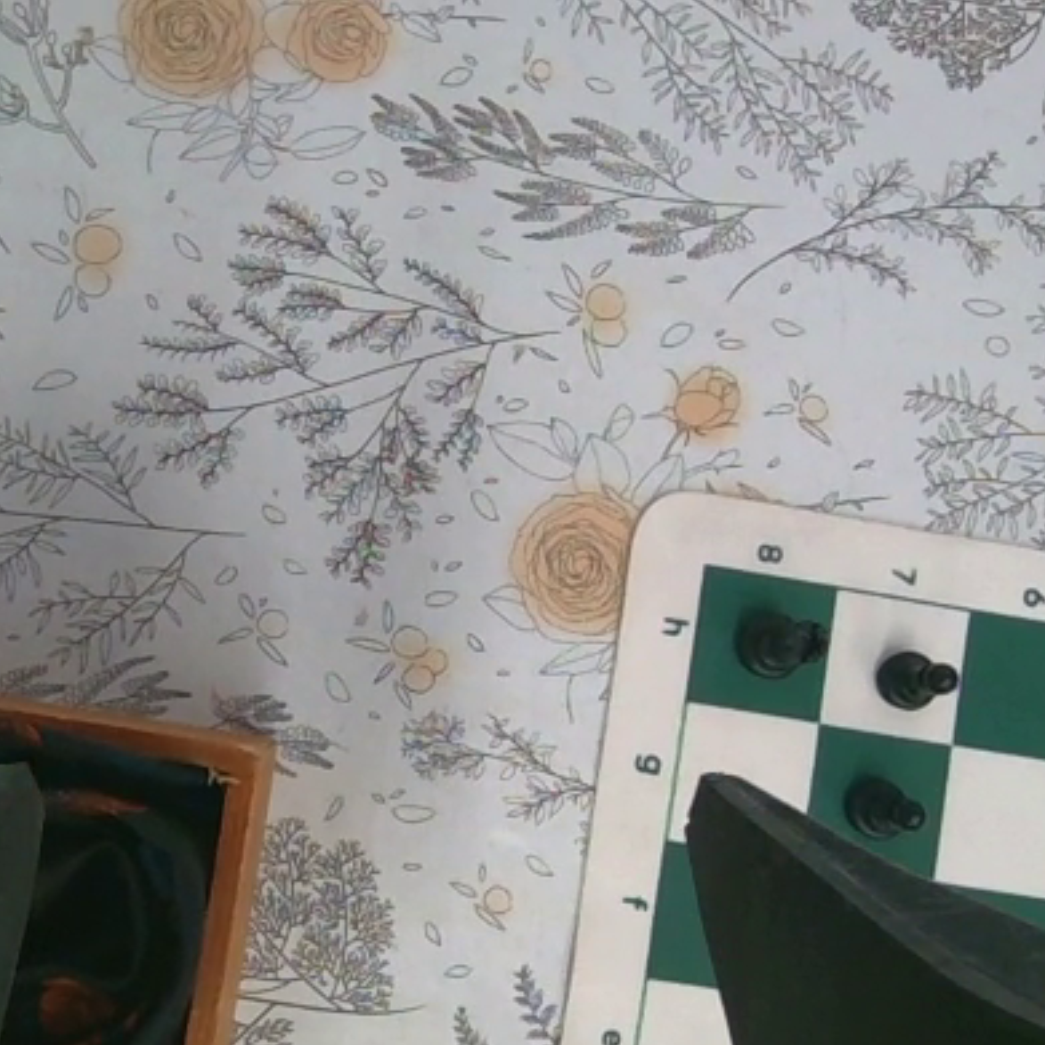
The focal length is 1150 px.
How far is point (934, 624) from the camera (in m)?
0.31
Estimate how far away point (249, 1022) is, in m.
0.30
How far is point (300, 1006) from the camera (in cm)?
30.3
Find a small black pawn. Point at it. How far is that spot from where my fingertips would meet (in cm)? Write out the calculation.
Where the fingertips would meet: pixel (367, 796), depth ≈ 14.9 cm
Small black pawn: pixel (776, 640), depth ≈ 29.6 cm
Ahead = object depth - fingertip depth = 29.6 - 14.9 = 14.7 cm
Right of the fingertips ≈ 10.3 cm
Down from the fingertips ≈ -2.2 cm
Distance = sqrt(ahead^2 + right^2 + down^2) = sqrt(14.7^2 + 10.3^2 + (-2.2)^2) = 18.1 cm
